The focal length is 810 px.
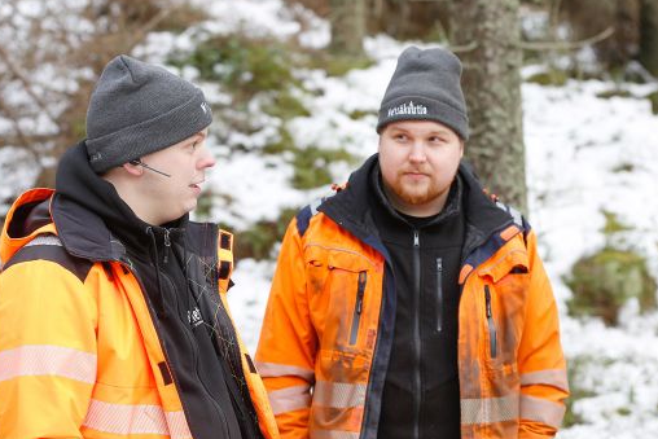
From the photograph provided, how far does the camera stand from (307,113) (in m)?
8.82

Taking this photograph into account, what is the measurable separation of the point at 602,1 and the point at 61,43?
7590 millimetres

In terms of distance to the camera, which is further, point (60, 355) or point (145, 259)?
point (145, 259)

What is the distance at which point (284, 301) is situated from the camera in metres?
2.99

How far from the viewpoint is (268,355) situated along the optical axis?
119 inches

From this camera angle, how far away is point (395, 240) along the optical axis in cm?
293

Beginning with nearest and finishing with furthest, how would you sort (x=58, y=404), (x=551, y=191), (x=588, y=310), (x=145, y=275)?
(x=58, y=404) < (x=145, y=275) < (x=588, y=310) < (x=551, y=191)

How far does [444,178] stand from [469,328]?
54 centimetres

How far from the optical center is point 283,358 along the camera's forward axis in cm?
302

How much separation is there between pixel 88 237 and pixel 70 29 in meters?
6.54

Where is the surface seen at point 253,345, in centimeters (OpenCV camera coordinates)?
(-53, 88, 568)

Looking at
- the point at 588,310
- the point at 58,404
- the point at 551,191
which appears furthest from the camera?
the point at 551,191

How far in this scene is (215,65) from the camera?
9.27 metres

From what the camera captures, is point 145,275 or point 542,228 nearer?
point 145,275

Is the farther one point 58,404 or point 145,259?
point 145,259

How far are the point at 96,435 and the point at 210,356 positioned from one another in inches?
18.3

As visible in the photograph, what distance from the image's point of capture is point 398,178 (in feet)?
9.48

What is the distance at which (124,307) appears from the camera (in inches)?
85.2

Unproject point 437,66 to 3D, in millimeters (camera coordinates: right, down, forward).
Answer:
(409, -577, 3037)

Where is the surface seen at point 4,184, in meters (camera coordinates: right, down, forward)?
(-3.02, -0.32, 7.65)

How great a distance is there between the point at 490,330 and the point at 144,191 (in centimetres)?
130

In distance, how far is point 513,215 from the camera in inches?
120

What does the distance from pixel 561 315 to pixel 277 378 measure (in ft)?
13.0
